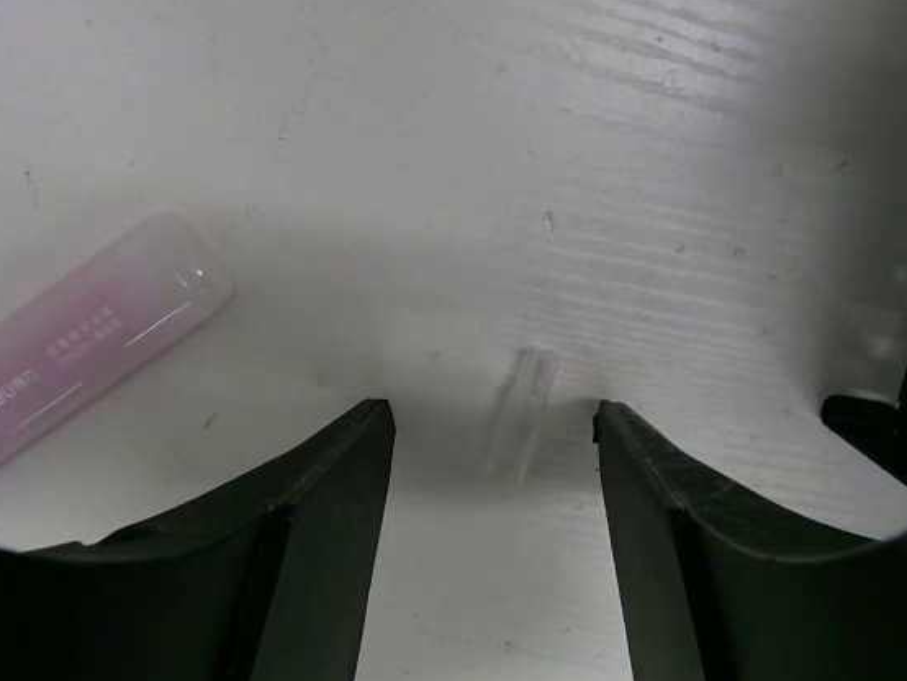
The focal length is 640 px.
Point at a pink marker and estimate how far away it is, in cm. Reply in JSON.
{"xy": [156, 284], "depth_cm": 13.6}
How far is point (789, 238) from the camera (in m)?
0.145
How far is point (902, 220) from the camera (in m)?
0.144
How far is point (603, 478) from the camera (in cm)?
13.4
